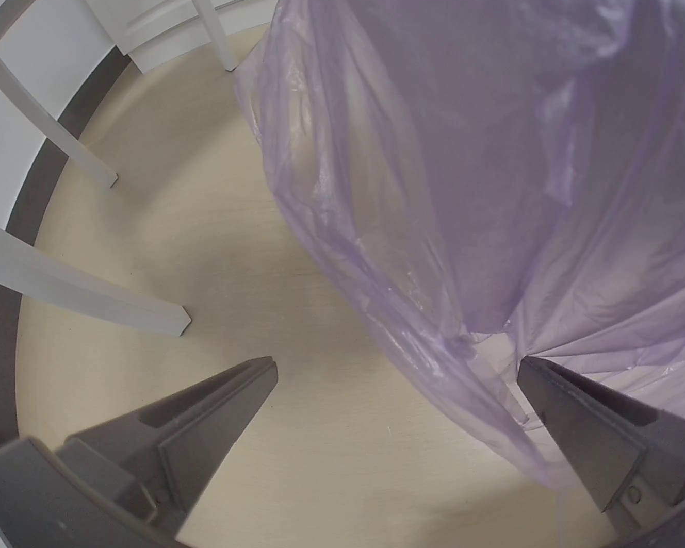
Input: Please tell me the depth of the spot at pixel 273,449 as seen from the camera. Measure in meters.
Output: about 0.230 m
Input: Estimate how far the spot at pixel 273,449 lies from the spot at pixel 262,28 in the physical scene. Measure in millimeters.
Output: about 804 mm
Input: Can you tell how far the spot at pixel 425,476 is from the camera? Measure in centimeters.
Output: about 19.4 cm
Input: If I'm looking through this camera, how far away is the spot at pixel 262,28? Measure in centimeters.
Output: about 48.9 cm
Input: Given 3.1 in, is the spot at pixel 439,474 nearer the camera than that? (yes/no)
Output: no
